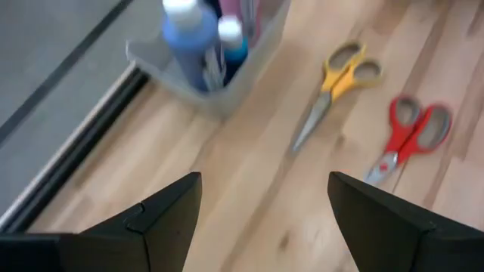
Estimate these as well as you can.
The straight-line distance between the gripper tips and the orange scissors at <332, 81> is 273 mm.
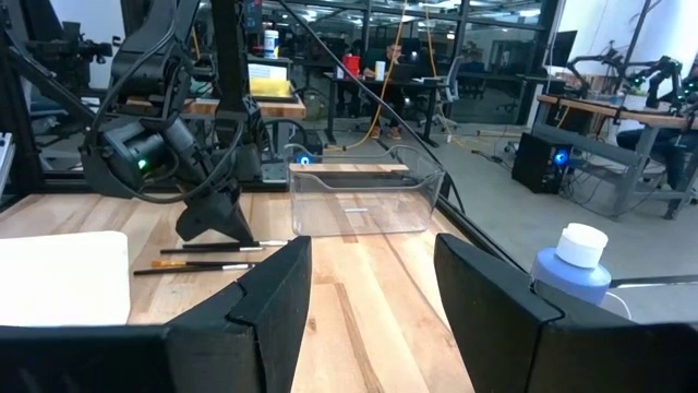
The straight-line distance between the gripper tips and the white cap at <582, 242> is 204 mm.
